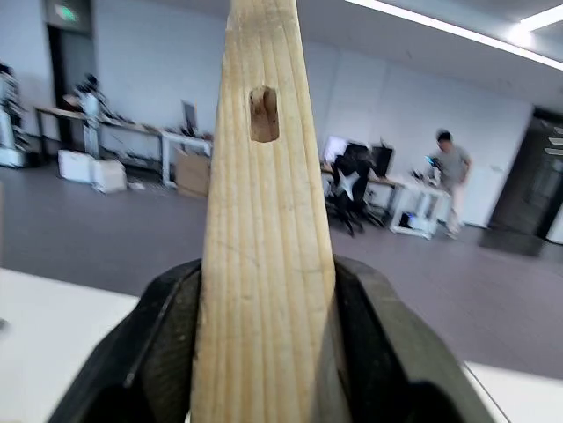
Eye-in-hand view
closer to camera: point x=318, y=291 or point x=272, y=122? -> point x=318, y=291
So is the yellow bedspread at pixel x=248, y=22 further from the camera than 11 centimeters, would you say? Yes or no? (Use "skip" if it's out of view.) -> skip
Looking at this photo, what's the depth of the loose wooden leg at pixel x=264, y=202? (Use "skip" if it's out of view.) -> about 8.7 centimeters
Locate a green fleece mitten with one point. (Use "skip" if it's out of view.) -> skip
